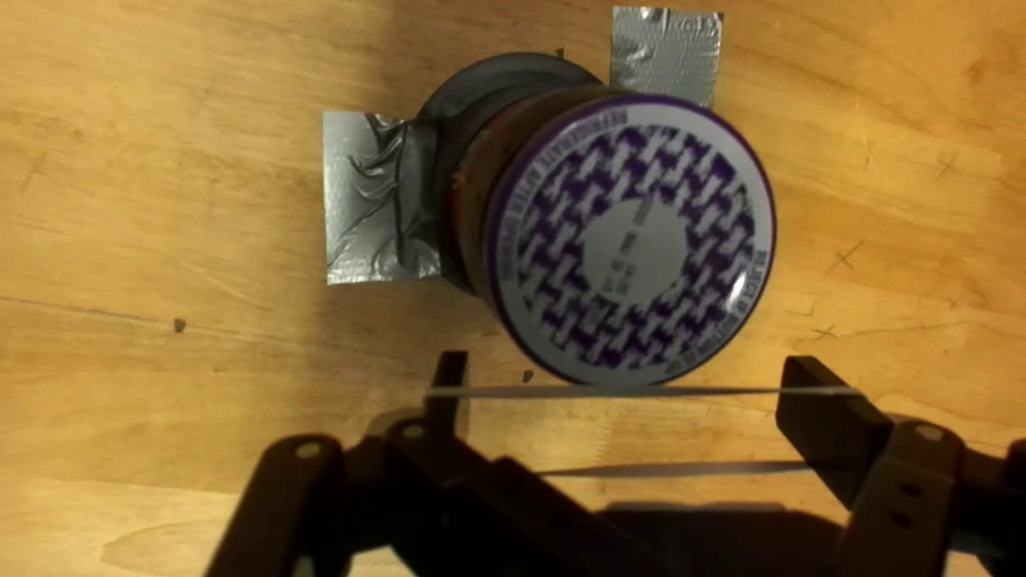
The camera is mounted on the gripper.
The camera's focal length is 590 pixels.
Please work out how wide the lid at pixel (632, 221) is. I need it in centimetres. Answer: ~6.7 centimetres
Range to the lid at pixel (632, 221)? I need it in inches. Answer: ~5.1 inches
